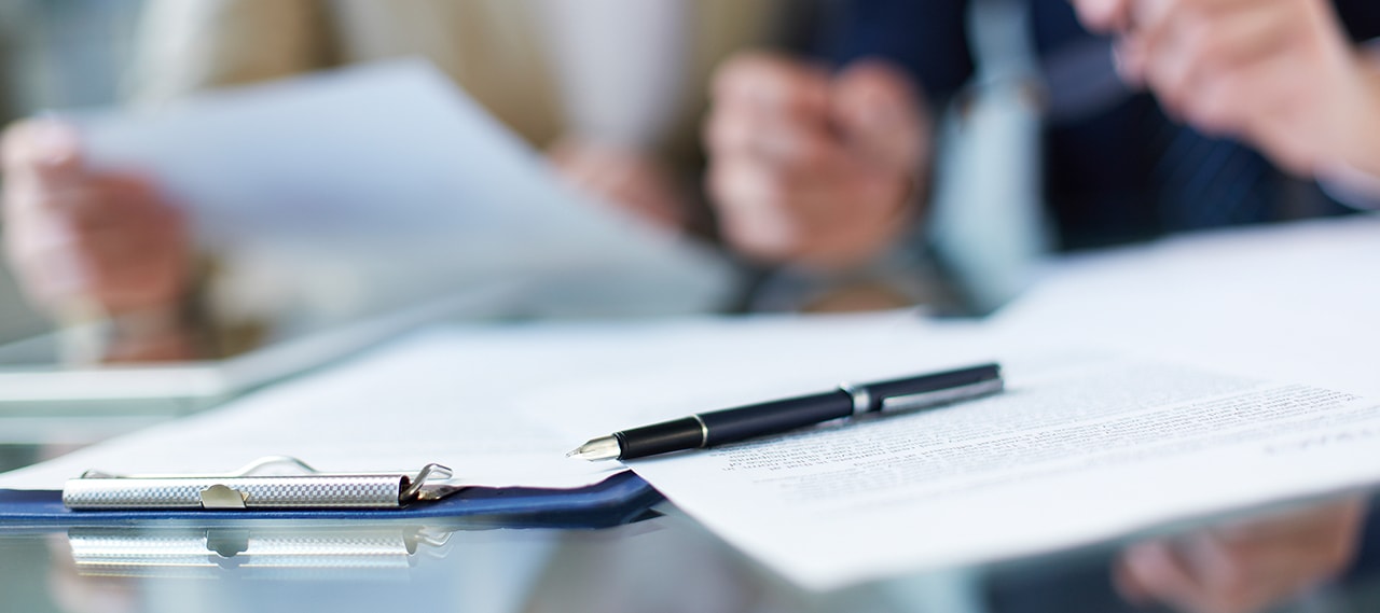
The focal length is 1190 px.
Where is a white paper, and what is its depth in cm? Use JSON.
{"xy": [394, 197], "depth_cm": 52.1}
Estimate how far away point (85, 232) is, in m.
0.520
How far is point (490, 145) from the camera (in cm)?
45.3
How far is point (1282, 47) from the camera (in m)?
0.421
